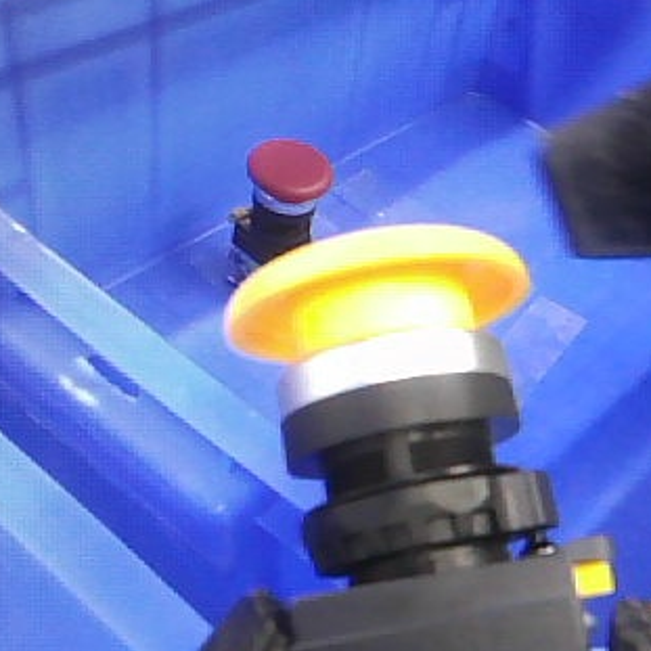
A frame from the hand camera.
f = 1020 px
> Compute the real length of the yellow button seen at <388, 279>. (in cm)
Best guess, 3.4 cm.
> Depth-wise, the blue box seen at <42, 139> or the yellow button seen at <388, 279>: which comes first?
The yellow button is closer to the camera.
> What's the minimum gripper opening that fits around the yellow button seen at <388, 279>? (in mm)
About 11 mm across.
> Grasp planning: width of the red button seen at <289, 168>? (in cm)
Close to 3.6 cm.
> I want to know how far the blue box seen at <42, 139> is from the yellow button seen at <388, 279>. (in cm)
Estimated: 34.4 cm.
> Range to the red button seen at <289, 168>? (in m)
About 0.459 m.
